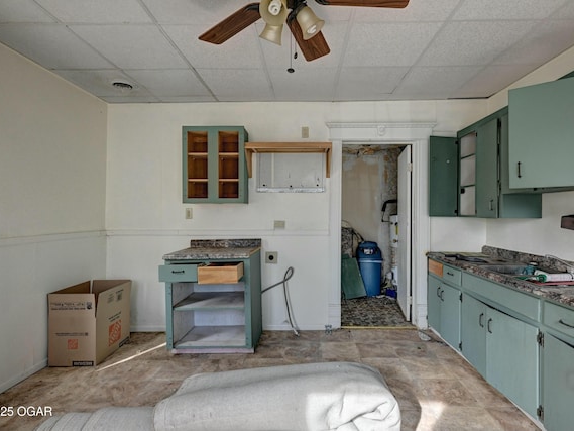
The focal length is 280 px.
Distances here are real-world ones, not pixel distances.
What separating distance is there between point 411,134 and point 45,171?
3461mm

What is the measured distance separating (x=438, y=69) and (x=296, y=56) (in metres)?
1.26

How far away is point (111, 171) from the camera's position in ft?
10.5

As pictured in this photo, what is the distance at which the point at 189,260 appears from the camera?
2581 mm

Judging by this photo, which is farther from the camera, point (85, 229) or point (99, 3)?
point (85, 229)

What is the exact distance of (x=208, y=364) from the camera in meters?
2.44

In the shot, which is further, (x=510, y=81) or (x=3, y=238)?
(x=510, y=81)

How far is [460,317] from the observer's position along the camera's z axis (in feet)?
7.76

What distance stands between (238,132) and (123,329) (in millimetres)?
2223

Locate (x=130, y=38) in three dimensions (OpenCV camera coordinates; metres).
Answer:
(-1.10, -1.24, 2.05)

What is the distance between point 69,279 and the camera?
2.69 m

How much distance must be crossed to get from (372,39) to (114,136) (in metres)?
2.82

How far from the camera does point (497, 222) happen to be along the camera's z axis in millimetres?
2785

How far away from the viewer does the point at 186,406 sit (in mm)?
783

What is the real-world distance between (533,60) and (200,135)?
302 cm

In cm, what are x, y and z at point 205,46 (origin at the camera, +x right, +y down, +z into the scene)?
(-60, -124, 211)

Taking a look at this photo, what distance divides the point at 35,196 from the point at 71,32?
1282mm

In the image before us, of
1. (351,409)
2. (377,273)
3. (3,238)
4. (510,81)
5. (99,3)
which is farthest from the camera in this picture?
(377,273)

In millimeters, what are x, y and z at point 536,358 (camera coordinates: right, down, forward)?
(1479, 849, 1611)

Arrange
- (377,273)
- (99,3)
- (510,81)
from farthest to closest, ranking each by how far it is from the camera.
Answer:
(377,273), (510,81), (99,3)

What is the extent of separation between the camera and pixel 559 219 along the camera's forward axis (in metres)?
2.08

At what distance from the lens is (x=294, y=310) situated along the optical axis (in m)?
3.10

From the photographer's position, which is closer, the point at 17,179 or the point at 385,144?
the point at 17,179
